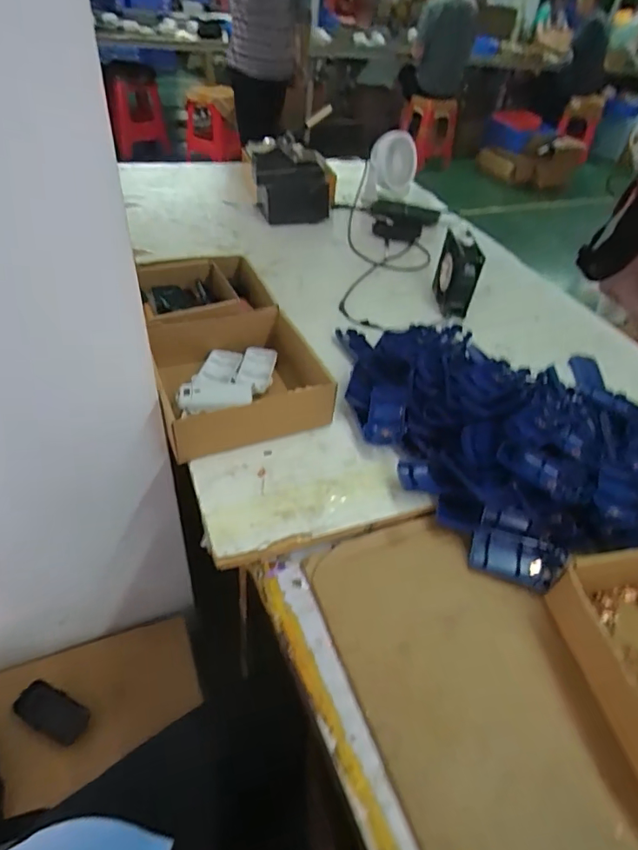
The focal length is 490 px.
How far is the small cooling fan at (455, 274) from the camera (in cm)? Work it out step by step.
Edges: (469, 233), (445, 317)
True span across the line of sight ~ 15.9 cm
Span in the image = sqrt((469 - 445)**2 + (317 - 233)**2) = 87 px
Depth = focal length * true span / span in the image = 490 * 15.9 / 87 = 89.6 cm
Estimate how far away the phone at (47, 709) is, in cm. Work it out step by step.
Edges: (21, 691), (83, 735)
True span across the line of sight ~ 11.6 cm
Span in the image = sqrt((83 - 21)**2 + (735 - 691)**2) = 76 px
Depth = focal length * true span / span in the image = 490 * 11.6 / 76 = 74.8 cm
